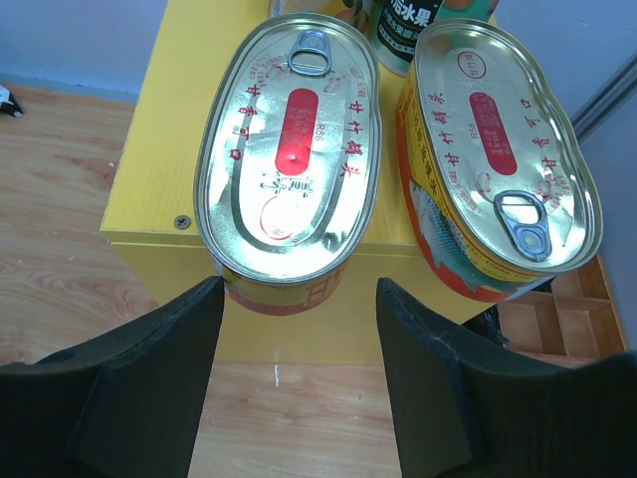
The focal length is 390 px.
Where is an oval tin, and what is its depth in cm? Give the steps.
Pixel: (286, 181)
Endpoints: (201, 146), (376, 180)
Span in pixels = sqrt((376 - 201)^2 + (180 - 146)^2) = 178 px
Real span: about 6.8 cm
Depth = focal length * real span / span in pixels = 390 * 6.8 / 178 = 14.9 cm
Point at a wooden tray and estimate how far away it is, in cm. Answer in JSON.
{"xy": [562, 324], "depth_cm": 54.8}
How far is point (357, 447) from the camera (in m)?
0.456
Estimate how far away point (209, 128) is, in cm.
15.2
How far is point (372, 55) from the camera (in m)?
0.179
